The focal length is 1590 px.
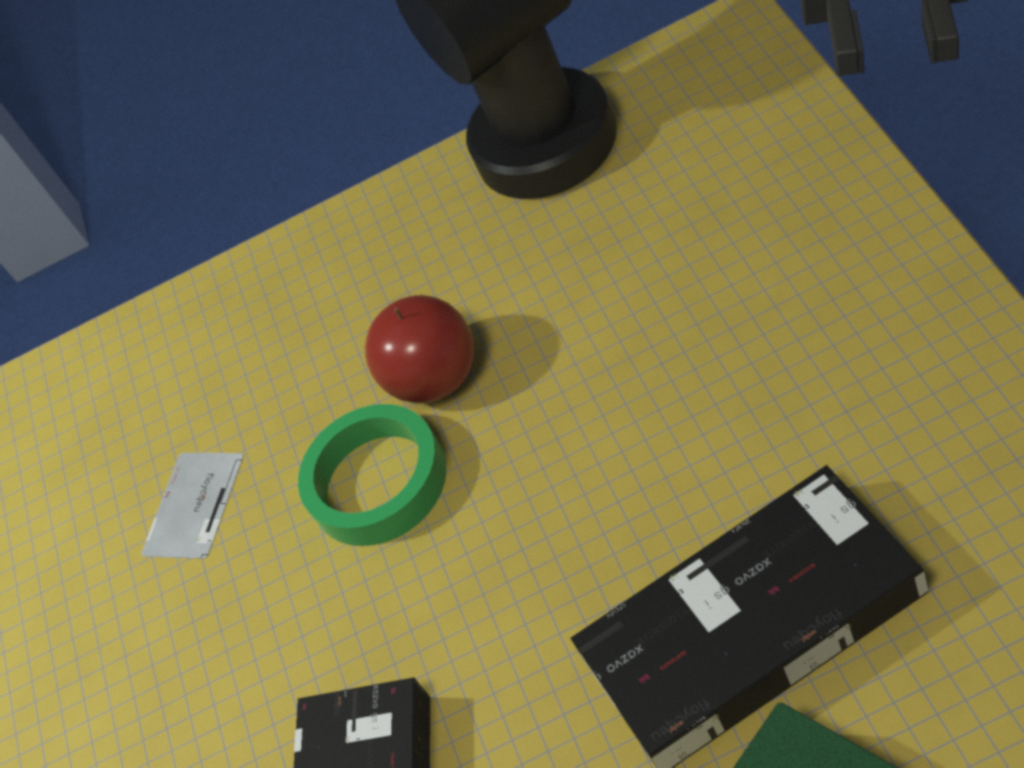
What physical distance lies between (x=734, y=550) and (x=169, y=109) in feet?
7.577

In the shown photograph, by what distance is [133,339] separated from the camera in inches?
49.07

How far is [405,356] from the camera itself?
1060 millimetres

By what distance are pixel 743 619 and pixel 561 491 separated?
17.5 cm

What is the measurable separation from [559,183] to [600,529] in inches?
11.77

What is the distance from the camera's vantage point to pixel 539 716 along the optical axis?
0.940 metres

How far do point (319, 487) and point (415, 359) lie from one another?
0.111 m

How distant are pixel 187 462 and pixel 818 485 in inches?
18.38

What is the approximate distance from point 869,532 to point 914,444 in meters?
0.086

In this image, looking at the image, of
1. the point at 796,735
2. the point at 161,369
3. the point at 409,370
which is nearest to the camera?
the point at 796,735

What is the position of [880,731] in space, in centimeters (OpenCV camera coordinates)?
(20.2, 19.0, 86.8)

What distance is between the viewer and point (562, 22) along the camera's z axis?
2798 mm

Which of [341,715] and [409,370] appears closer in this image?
[341,715]

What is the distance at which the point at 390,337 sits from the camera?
3.495 ft

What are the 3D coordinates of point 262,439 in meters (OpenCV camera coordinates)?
(-0.179, 0.040, 1.141)

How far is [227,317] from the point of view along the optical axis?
4.026 ft

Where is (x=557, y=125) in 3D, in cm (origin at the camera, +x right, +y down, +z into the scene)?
(3.4, -19.1, 117.2)

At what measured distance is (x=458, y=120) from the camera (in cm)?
273.1

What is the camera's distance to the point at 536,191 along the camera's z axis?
3.886 feet

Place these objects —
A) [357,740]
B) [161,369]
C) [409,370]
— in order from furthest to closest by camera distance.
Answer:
[161,369], [409,370], [357,740]

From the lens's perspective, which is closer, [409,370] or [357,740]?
[357,740]

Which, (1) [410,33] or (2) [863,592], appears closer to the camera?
(2) [863,592]

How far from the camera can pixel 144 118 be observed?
302.2 centimetres
